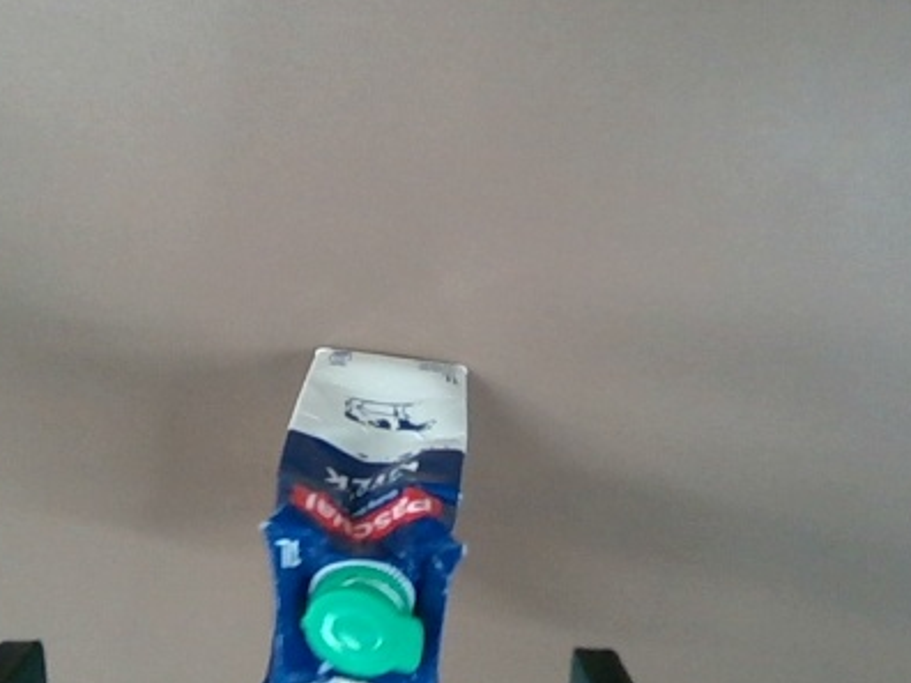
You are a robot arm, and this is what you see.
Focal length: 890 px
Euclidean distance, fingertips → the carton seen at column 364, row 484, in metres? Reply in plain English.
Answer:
Straight-line range from the fingertips to the carton seen at column 364, row 484: 0.140 m.
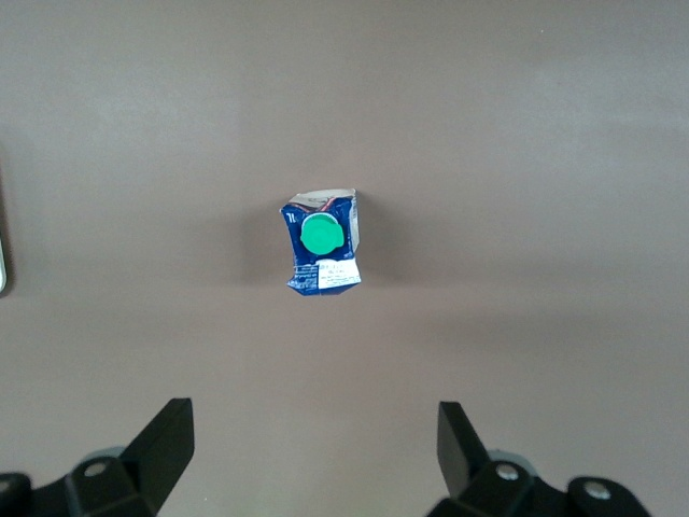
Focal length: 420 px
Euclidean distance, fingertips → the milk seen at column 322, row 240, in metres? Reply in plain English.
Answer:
Straight-line range from the fingertips to the milk seen at column 322, row 240: 0.186 m.
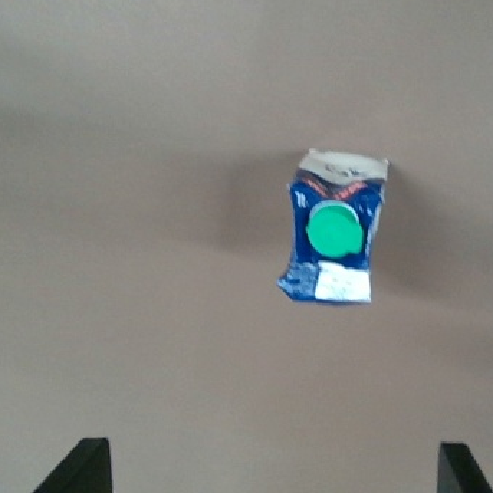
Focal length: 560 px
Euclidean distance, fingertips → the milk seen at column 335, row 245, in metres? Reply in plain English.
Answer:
Straight-line range from the fingertips to the milk seen at column 335, row 245: 0.191 m.
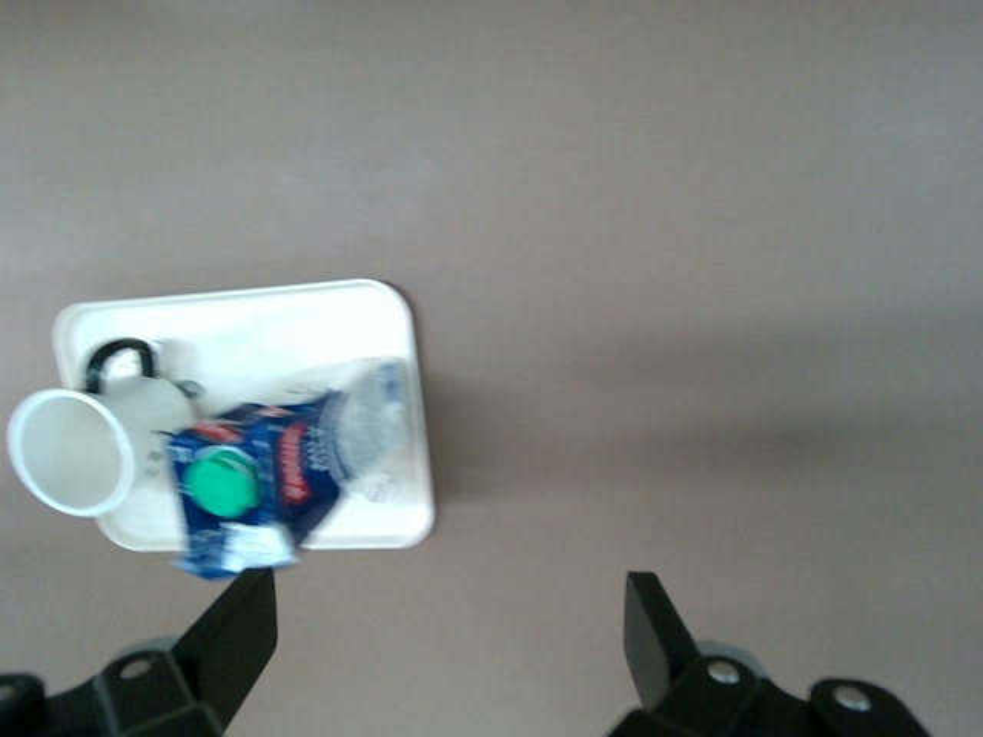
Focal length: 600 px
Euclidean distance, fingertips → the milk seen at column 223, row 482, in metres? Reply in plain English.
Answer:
Straight-line range from the fingertips to the milk seen at column 223, row 482: 0.170 m.
